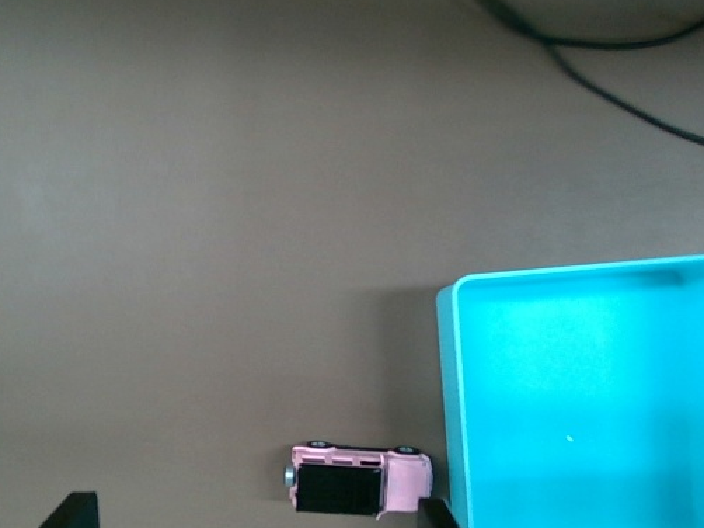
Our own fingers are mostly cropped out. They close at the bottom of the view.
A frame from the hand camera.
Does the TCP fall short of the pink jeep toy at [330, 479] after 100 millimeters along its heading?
Yes.
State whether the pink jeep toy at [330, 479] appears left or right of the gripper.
Right.
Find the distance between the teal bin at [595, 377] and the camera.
492 millimeters.
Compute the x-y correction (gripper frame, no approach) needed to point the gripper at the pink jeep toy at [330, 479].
41 millimeters right, 118 millimeters down.
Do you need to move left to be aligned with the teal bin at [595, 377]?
No.
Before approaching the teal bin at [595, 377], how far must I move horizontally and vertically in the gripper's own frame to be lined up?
285 millimeters right, 40 millimeters down.
